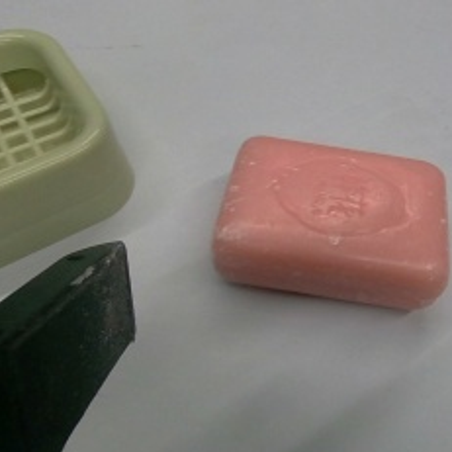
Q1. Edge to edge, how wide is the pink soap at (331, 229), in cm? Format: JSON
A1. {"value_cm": 7.2}

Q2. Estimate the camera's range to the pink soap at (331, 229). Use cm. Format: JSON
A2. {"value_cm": 13.3}

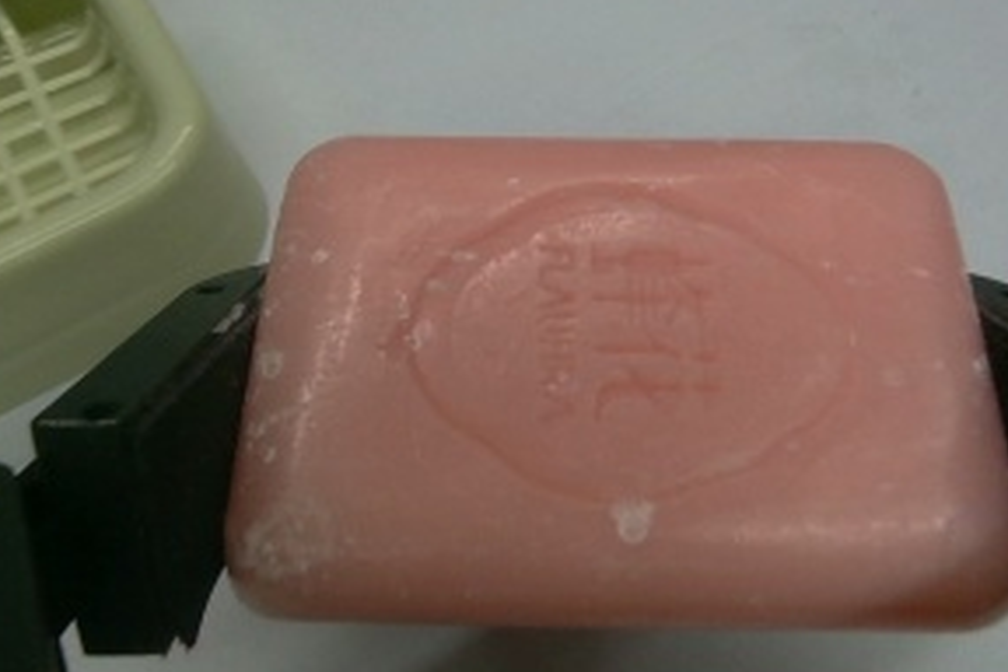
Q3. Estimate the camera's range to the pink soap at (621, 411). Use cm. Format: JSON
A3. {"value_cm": 6.4}

